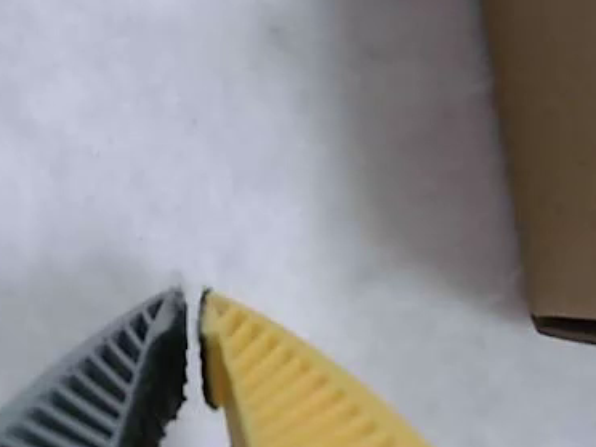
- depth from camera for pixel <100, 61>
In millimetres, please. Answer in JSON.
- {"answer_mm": 160}
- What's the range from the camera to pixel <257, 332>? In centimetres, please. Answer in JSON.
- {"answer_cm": 12.1}
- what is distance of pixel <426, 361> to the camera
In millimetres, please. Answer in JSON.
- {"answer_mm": 162}
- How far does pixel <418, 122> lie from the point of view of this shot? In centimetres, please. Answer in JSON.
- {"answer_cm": 16.7}
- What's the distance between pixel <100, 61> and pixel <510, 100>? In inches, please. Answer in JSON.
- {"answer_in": 3.6}
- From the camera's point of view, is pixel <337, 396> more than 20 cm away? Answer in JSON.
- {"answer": false}
